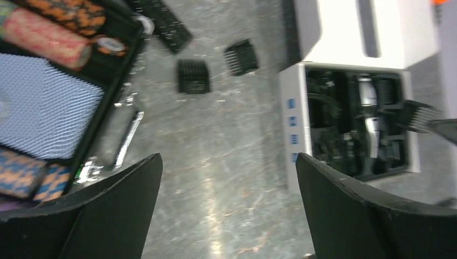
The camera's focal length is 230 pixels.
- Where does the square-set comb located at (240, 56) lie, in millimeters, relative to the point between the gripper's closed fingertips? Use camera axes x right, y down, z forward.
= (15, -136, 223)
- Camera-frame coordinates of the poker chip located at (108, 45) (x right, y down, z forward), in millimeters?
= (-150, -103, 280)
